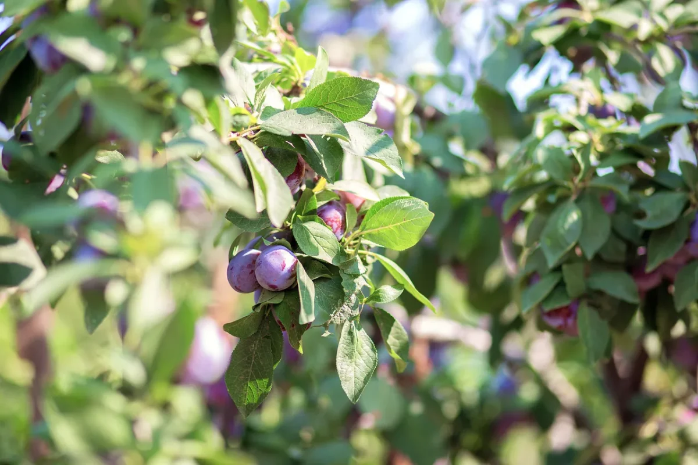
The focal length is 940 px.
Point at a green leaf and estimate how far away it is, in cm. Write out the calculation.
Pixel: (254, 367)
Endpoints: (240, 412), (272, 318)
Apparent span = √((272 − 240)² + (412 − 318)²) = 99 px
Real span ≈ 7.5 cm
Distance = focal length × real span / apparent span = 940 × 7.5 / 99 = 71.2 cm
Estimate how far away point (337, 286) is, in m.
0.685
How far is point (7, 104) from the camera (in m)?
0.713
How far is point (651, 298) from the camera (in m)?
0.972
